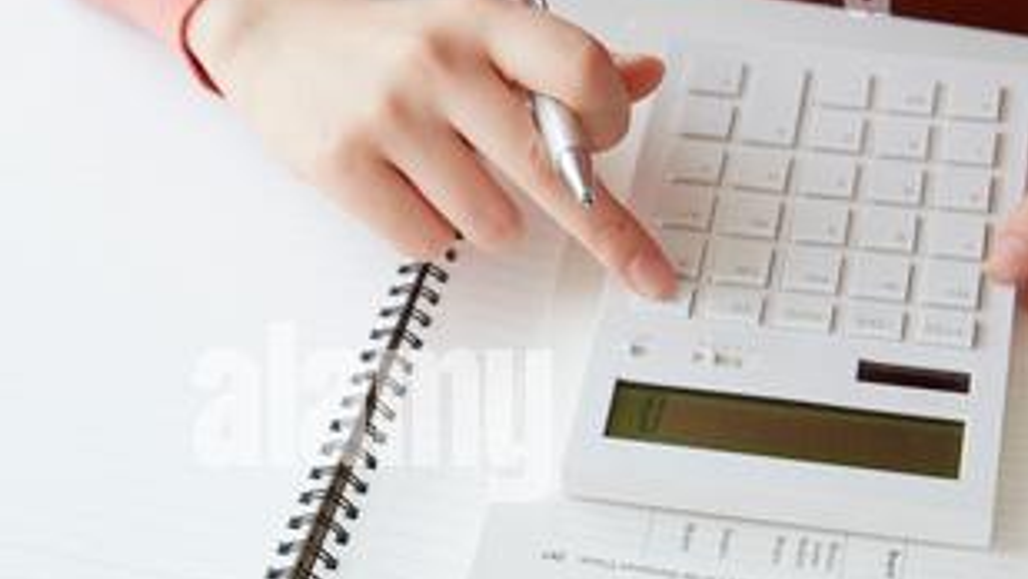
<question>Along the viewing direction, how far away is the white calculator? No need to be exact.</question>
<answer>approximately 852 mm</answer>
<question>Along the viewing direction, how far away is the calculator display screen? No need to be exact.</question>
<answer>approximately 824 mm</answer>
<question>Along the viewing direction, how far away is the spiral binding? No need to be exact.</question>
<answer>approximately 854 mm</answer>
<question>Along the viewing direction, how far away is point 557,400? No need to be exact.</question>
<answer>approximately 858 mm</answer>
